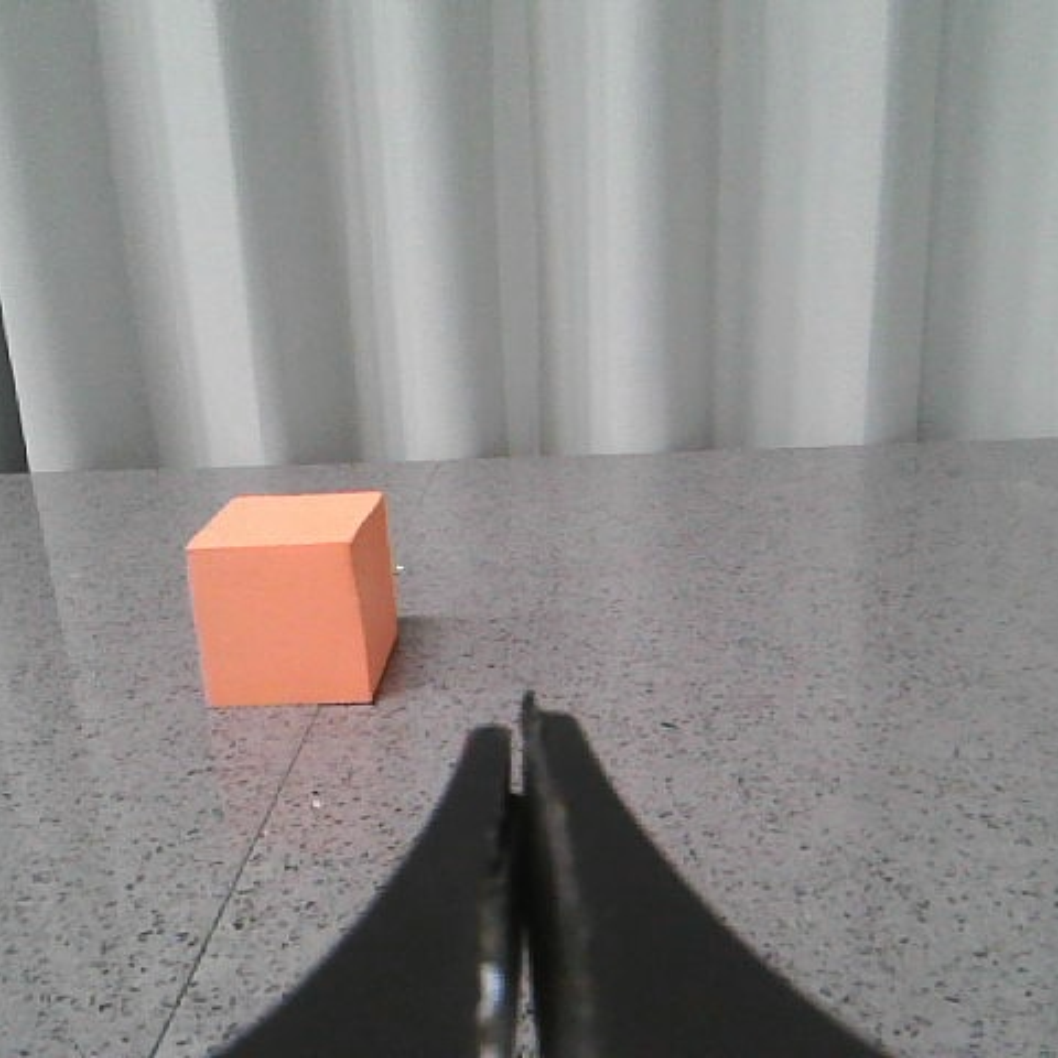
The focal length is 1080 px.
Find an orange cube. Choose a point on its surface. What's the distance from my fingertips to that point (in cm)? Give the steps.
Where the fingertips would meet: at (532, 801), depth: about 11.7 cm
Orange cube: at (296, 596), depth: about 38.1 cm
Ahead = object depth - fingertip depth = 38.1 - 11.7 = 26.4 cm
Right of the fingertips: about -7.6 cm
Down from the fingertips: about 0.1 cm
Total distance = sqrt(ahead^2 + right^2 + down^2) = sqrt(26.4^2 + (-7.6)^2 + 0.1^2) = 27.5 cm
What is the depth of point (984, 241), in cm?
69.3
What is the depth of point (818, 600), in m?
0.458
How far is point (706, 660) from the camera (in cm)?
40.9
